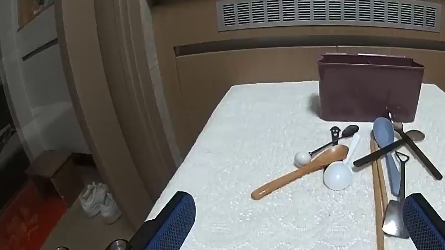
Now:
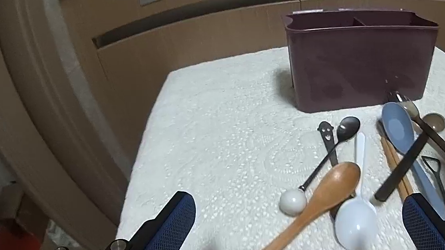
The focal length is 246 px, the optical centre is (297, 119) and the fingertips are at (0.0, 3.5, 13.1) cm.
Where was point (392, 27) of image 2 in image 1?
[390, 66]
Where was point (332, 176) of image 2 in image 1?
[330, 151]
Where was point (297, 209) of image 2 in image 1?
[303, 162]
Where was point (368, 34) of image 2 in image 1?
[372, 70]
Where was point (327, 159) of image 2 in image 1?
[330, 144]
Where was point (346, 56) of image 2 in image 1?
[354, 83]
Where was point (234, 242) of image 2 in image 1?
[260, 177]
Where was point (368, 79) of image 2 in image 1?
[372, 104]
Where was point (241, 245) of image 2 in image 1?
[264, 178]
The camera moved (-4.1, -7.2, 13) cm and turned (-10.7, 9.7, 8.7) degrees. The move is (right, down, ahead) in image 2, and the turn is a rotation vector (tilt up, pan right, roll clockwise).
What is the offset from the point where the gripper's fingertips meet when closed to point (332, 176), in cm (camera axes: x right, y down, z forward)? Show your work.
Match in image 1: (330, 151)
Lens distortion: small
With the camera's turn undone = (330, 151) rotated by (10.7, -9.7, -8.7) degrees = (289, 103)
Shift in y = 103 - 176 = -73 px
Pixels from centre = 103 - 119 = -16 px
Depth = (focal length * move down - pixels from centre * move ahead) / shift = (246 * (-7.2) - (-16) * 13) / (-73) = (-1771.2 - (-208)) / (-73) = -1563.2 / (-73) = 21.4 cm
Right of the camera ≈ 3.1 cm
Down from the camera ≈ 5.1 cm
Offset = (right, down, depth) - fingertips = (3.1, 5.1, 21.4) - (0.0, 3.5, 13.1) = (3.1, 1.6, 8.3) cm
Would closing now pinch that exact spot? no
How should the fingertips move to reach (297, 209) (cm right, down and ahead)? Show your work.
Match in image 1: (303, 162)
Lens distortion: small
With the camera's turn undone = (303, 162) rotated by (10.7, -9.7, -8.7) degrees = (264, 118)
Shift in y = 118 - 209 = -91 px
Pixels from centre = 118 - 119 = -1 px
Depth = (focal length * move down - pixels from centre * move ahead) / shift = (246 * (-7.2) - (-1) * 13) / (-91) = (-1771.2 - (-13)) / (-91) = -1758.2 / (-91) = 19.3 cm
Right of the camera ≈ 0.0 cm
Down from the camera ≈ 7.4 cm
Offset = (right, down, depth) - fingertips = (0.0, 7.4, 19.3) - (0.0, 3.5, 13.1) = (0.0, 3.9, 6.2) cm
Would closing now pinch that exact spot? no
